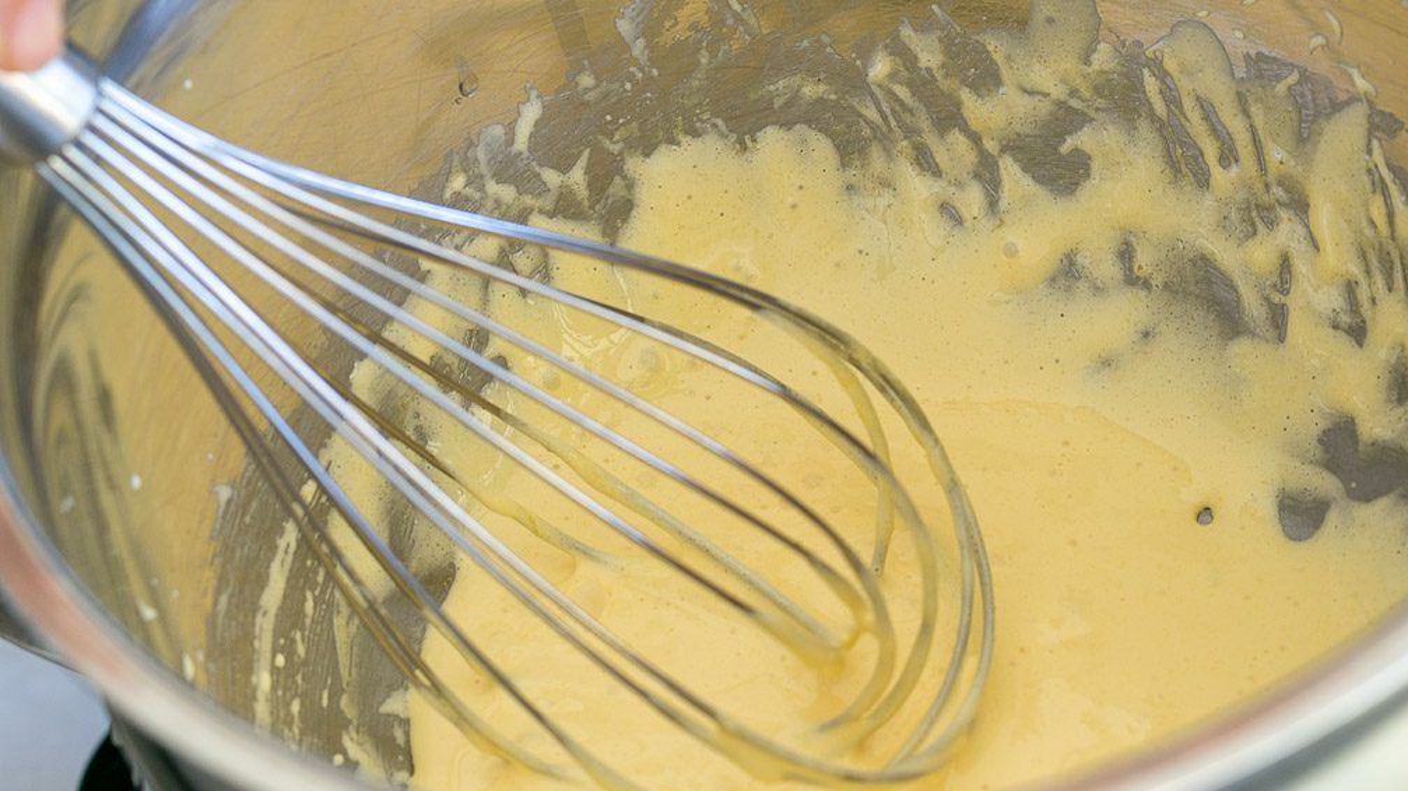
From the lens, the whisk wire is about four hundred ninety-eight millimetres away.
The surface at (915, 85) lies at roughly five hundred sixteen millimetres from the camera.
The camera is separated from the surface at (828, 521) by five hundred three millimetres.
From the viewpoint of this photo, the surface at (1152, 276) is five hundred nineteen millimetres away.
Seen from the camera, the surface at (975, 724) lies at a depth of four hundred seventy-six millimetres.
